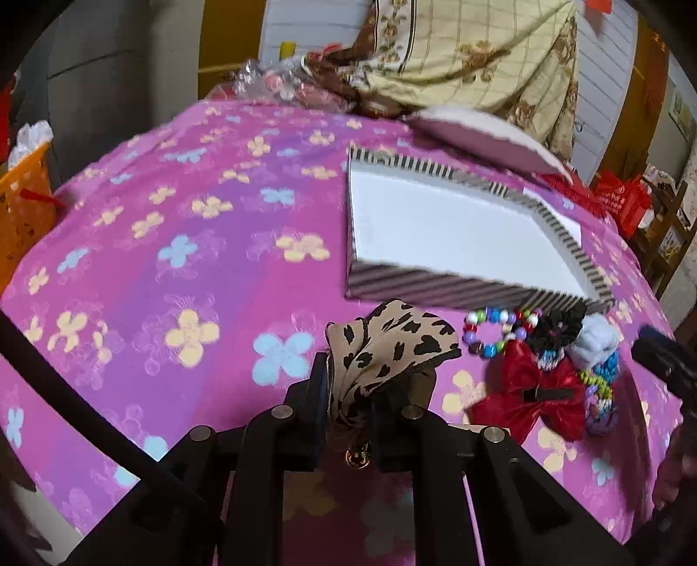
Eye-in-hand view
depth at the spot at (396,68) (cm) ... 71.1
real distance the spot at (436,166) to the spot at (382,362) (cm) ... 32.0
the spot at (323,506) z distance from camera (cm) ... 9.9
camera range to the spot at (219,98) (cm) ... 62.5
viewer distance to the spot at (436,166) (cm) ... 32.5
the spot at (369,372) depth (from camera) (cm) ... 10.0
